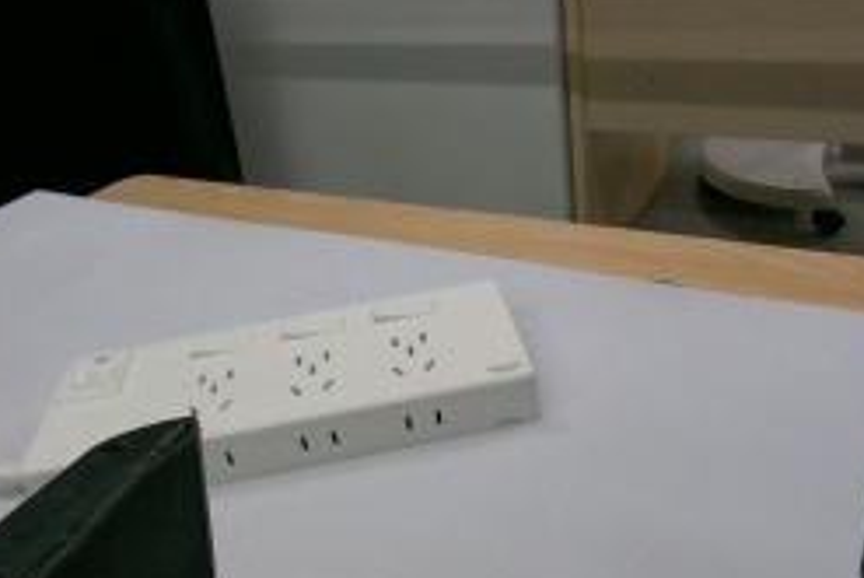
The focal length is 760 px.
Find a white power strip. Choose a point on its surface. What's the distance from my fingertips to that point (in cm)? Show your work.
Where the fingertips would meet: pixel (531, 443), depth ≈ 11.2 cm
White power strip: pixel (355, 380), depth ≈ 32.4 cm
Ahead = object depth − fingertip depth = 32.4 − 11.2 = 21.2 cm
Right of the fingertips ≈ -5.8 cm
Down from the fingertips ≈ -1.4 cm
Total distance = √(ahead² + right² + down²) = √(21.2² + (-5.8)² + (-1.4)²) = 22.0 cm
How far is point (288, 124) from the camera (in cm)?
180.0
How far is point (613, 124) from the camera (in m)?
1.453
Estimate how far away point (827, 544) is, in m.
0.253
